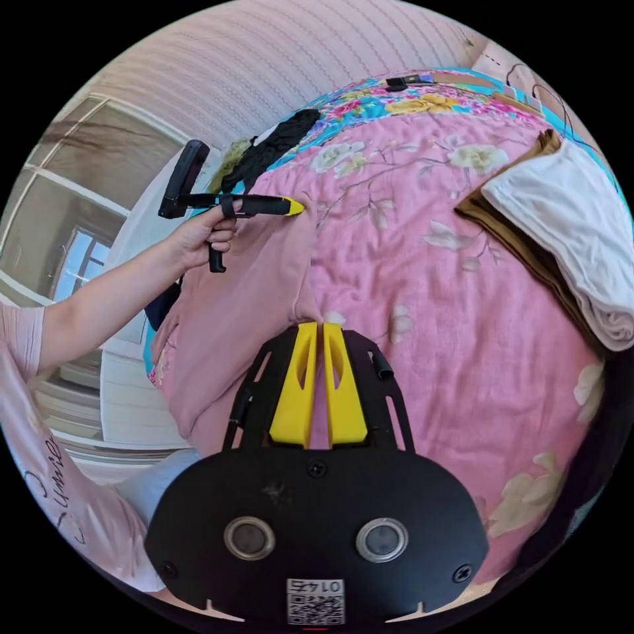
In this picture, how far from the camera is the spot at pixel (450, 390)?
A) 108 mm B) 29 mm C) 209 mm D) 55 mm
A)

distance from camera to the spot at pixel (253, 420)?
A) 62 mm B) 93 mm C) 141 mm D) 41 mm
A)

farther from camera: the spot at pixel (294, 208) or the spot at pixel (384, 221)?
A) the spot at pixel (294, 208) B) the spot at pixel (384, 221)
A)

For this image, determine the depth of the spot at pixel (430, 292).
A) 72 mm B) 135 mm
B)

What's the z-distance of the spot at pixel (381, 412) from the camera?
A) 64 mm B) 32 mm
A)

Please tell me the depth of the spot at pixel (325, 247) as seen from the camera.
A) 74 mm B) 127 mm C) 43 mm D) 218 mm
D)

Find the distance between the spot at pixel (384, 221) and the spot at pixel (381, 412).
A) 292 mm B) 189 mm
B)

